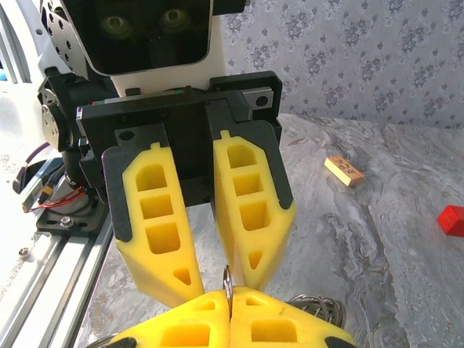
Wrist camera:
axial distance tip to the red block: 10.5 inches
lateral correction for the red block: 11.7 inches to the right
